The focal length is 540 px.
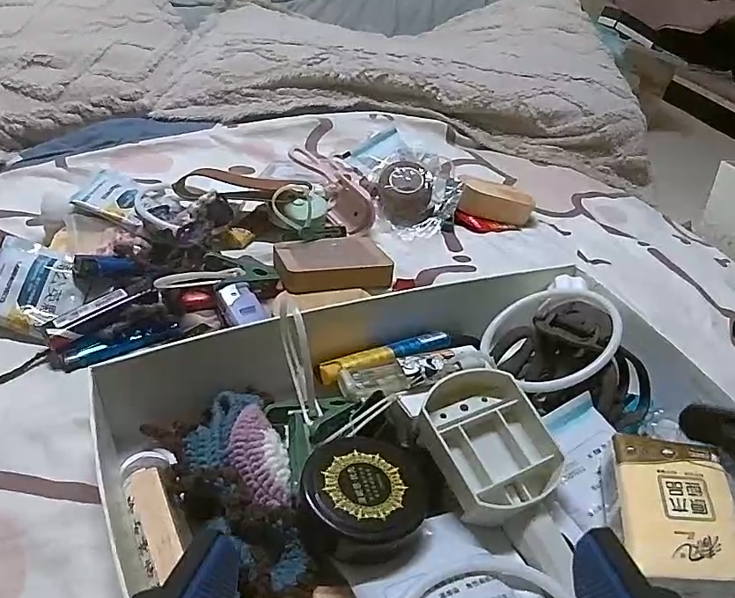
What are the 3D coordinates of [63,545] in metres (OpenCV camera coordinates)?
(-0.136, 0.100, 0.192)

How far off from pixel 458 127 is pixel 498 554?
1.817ft

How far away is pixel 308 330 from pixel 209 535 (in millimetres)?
176

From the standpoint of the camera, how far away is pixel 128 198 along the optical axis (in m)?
0.40

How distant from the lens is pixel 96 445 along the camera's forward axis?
7.46 inches

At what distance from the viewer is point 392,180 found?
0.46 meters

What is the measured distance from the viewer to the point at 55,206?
376mm

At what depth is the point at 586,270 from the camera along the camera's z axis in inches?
17.59

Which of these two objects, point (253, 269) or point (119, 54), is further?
point (119, 54)

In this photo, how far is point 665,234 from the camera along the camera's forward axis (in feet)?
1.78

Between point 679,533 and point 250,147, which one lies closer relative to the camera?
point 679,533

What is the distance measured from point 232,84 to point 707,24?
4.253 feet

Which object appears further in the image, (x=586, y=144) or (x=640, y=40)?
(x=640, y=40)

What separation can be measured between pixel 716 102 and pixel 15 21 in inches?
62.23

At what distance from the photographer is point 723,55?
121.4 centimetres

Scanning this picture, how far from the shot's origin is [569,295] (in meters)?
0.31

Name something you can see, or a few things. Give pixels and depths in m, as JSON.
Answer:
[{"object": "white container", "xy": [318, 328], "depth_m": 0.278}, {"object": "cream plastic holder", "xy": [490, 448], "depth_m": 0.214}, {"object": "black round tin", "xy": [363, 497], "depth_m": 0.185}, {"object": "brown box", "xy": [332, 263], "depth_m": 0.363}, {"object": "yellow tissue pack", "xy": [684, 519], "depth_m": 0.164}]

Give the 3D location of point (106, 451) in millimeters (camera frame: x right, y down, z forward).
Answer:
(-109, 58, 199)
